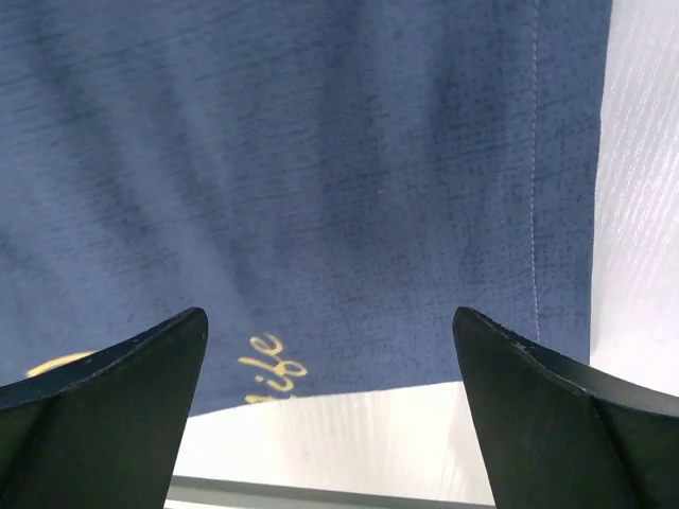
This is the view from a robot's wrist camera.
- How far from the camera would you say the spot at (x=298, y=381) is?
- Around 211 millimetres
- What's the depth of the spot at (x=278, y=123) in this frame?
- Around 146 millimetres
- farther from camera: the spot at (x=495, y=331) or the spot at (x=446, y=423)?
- The spot at (x=446, y=423)
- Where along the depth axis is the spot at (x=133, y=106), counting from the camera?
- Around 148 millimetres
